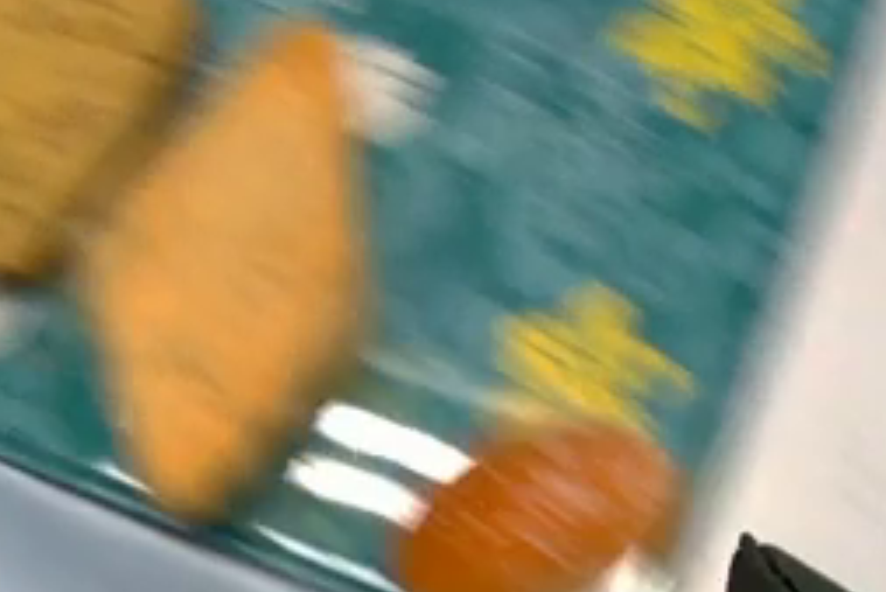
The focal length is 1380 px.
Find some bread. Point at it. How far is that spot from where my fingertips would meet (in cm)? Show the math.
Where the fingertips would meet: pixel (356, 573), depth ≈ 14.9 cm
Bread: pixel (222, 285), depth ≈ 38.0 cm
Forward = object depth - fingertip depth = 38.0 - 14.9 = 23.1 cm
Right of the fingertips ≈ -4.7 cm
Down from the fingertips ≈ -5.4 cm
Total distance = √(forward² + right² + down²) = √(23.1² + (-4.7)² + (-5.4)²) = 24.2 cm
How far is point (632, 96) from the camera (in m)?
0.445
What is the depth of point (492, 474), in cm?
37.8
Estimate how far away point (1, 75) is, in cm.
42.4
